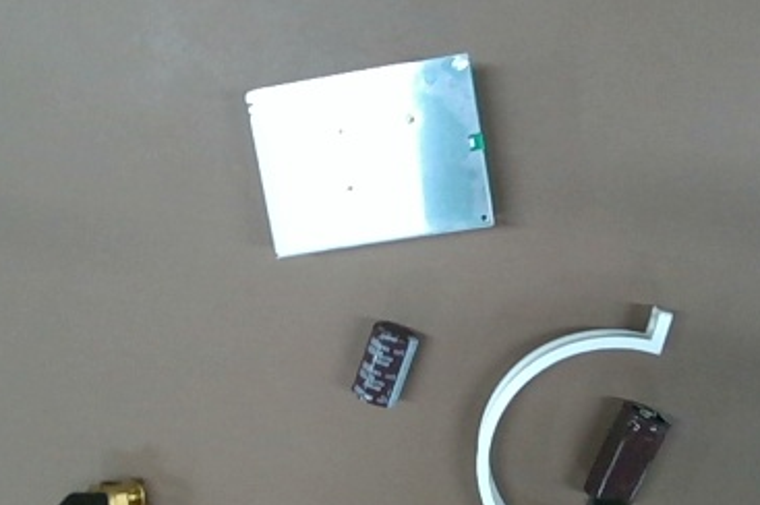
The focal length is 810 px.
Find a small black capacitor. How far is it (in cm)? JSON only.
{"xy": [386, 363], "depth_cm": 48.7}
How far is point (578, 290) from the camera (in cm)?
49.5
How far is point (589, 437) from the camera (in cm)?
50.7
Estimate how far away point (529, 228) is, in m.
0.494
